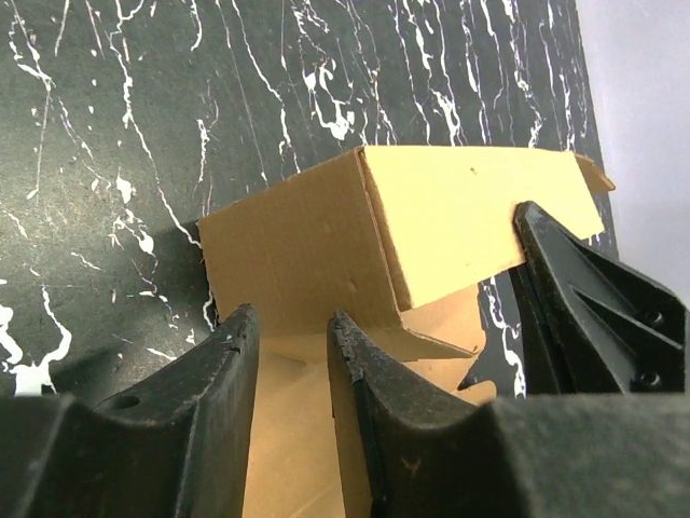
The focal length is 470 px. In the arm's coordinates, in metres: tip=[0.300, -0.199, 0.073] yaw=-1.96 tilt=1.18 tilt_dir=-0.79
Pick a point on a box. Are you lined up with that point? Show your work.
Box: at (375, 237)
Where the gripper would land, going straight down: (194, 321)
Offset right in the image ≈ 0.007 m
Offset up in the image ≈ 0.023 m
Image right, in the arm's axes = (cos(yaw), sin(yaw)) = (cos(-1.96), sin(-1.96)) = (-0.379, -0.925)
Image up, in the arm's axes = (-sin(yaw), cos(yaw)) = (0.925, -0.379)
Move = offset right · image right + offset up · image up = 0.007 · (-0.379, -0.925) + 0.023 · (0.925, -0.379) = (0.019, -0.015) m
Goal = tip + move = (0.300, -0.199) + (0.019, -0.015) = (0.319, -0.214) m
Distance to move = √(0.019² + (-0.015)²) = 0.024 m
Lined up (within 0.02 m)? 0.024 ≥ 0.02, so no
